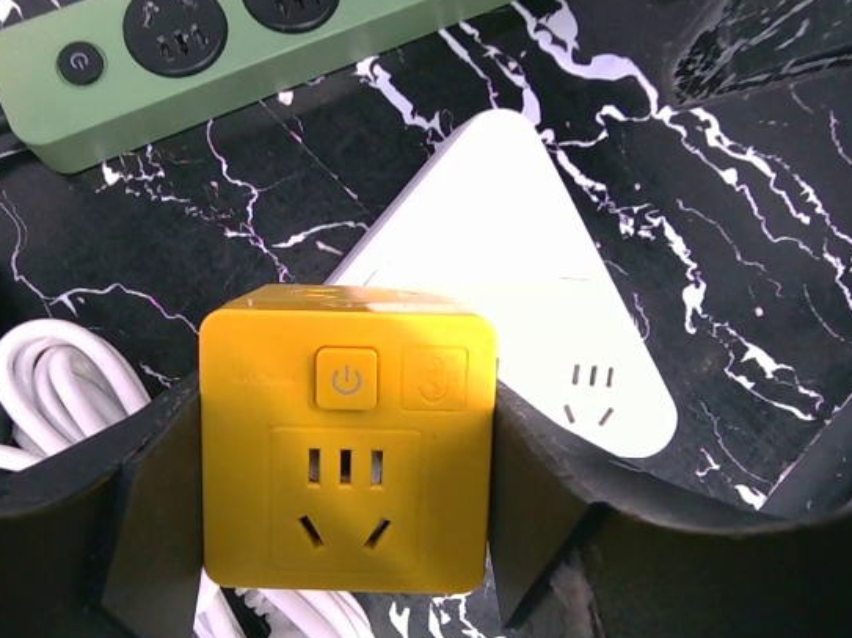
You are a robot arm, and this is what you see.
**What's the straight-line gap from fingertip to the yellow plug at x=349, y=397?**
~3.1 centimeters.

